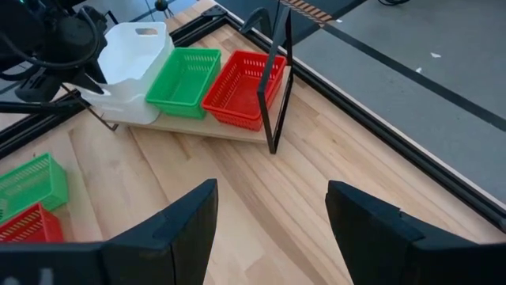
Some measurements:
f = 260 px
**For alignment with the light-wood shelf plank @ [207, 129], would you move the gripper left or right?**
left

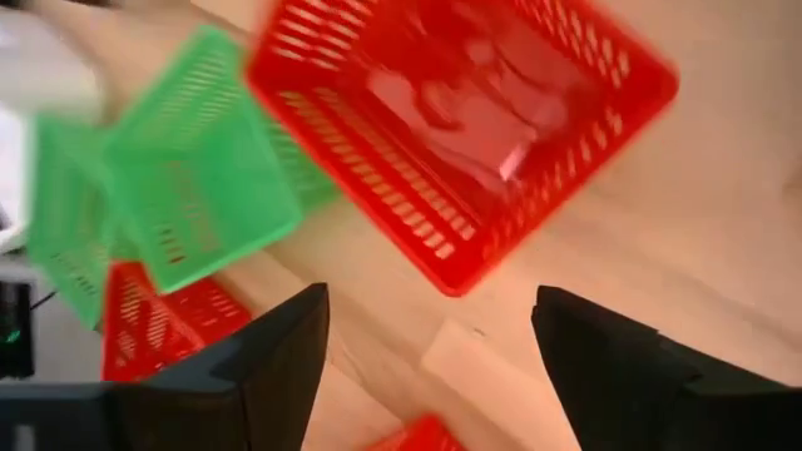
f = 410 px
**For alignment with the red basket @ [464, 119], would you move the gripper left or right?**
right

